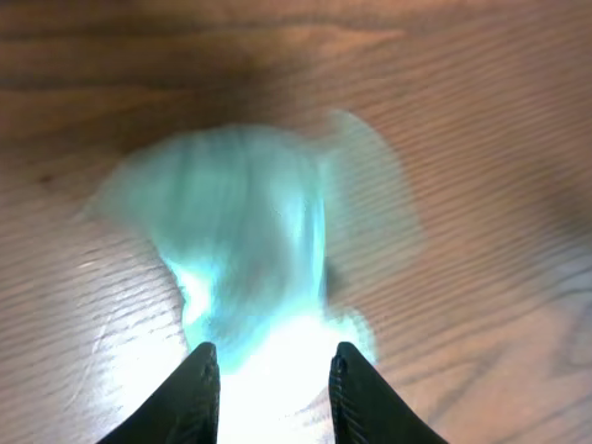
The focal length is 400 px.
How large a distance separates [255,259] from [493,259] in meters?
0.136

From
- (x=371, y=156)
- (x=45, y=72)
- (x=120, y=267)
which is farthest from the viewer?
(x=371, y=156)

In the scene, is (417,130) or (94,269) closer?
(94,269)

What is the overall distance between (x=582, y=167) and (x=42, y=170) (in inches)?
10.85

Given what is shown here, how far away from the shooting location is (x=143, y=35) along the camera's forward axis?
0.145m

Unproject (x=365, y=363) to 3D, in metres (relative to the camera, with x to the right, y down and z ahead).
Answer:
(0.014, 0.028, 0.081)

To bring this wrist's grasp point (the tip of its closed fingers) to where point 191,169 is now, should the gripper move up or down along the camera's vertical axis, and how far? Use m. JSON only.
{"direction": "up", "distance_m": 0.055}

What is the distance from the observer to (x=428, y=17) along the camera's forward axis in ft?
0.613

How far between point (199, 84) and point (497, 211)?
16.7 centimetres

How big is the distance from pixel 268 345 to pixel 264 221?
0.058 metres

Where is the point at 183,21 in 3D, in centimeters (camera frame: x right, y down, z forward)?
(-4.3, -7.6, 14.9)

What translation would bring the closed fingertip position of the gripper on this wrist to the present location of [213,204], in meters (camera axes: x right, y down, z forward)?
(-0.027, -0.041, 0.068)

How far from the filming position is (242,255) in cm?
17.0

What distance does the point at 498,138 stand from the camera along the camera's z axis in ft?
0.699

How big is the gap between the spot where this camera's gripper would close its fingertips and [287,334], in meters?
0.091

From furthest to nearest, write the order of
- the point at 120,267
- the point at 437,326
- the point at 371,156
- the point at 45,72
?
1. the point at 437,326
2. the point at 371,156
3. the point at 120,267
4. the point at 45,72

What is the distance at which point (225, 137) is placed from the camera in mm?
161

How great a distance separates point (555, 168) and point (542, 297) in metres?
0.076

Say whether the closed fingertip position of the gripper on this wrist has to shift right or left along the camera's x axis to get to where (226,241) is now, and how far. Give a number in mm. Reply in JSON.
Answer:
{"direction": "left", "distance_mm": 23}

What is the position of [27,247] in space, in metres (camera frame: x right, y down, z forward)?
(-0.099, 0.009, 0.141)

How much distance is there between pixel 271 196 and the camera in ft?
0.559

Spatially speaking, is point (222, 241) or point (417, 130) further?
point (417, 130)

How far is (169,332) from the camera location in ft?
0.545

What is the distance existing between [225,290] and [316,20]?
0.120 m

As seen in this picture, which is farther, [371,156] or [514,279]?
[514,279]

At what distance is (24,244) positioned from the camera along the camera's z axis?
5.53 inches

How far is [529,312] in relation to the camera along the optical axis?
0.242 meters
